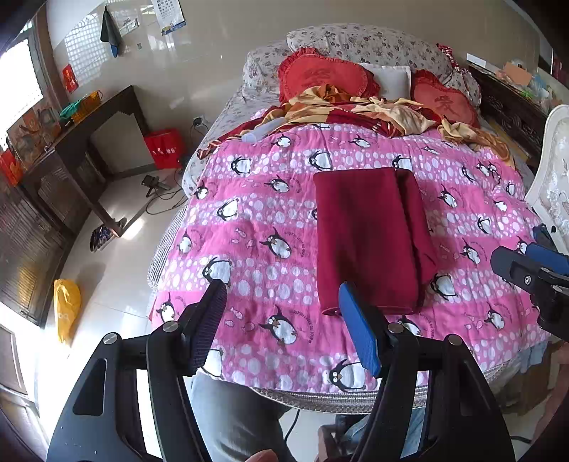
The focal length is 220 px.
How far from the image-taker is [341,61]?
0.66 metres

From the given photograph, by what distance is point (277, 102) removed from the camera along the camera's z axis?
0.86 metres

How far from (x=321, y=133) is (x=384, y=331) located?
0.50 m

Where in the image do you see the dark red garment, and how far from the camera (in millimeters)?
(370, 241), 310 millimeters

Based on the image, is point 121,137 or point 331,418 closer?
point 331,418

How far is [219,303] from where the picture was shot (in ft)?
0.35

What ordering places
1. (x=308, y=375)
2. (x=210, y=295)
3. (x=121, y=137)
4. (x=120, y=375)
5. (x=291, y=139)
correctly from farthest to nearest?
(x=121, y=137), (x=291, y=139), (x=308, y=375), (x=210, y=295), (x=120, y=375)

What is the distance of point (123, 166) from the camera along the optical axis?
1.64 m

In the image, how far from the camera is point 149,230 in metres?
1.20

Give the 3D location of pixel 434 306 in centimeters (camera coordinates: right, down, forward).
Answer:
(24.3, 11.8, 27.3)

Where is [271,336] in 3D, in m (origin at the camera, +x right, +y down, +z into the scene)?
(-0.014, 0.142, 0.278)

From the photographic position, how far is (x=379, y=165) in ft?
1.42

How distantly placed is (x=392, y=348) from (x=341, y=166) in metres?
0.43

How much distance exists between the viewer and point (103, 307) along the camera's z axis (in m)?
0.90

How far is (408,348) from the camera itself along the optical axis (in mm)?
63

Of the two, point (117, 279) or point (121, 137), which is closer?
point (117, 279)

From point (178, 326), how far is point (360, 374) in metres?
0.27

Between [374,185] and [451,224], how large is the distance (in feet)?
0.64
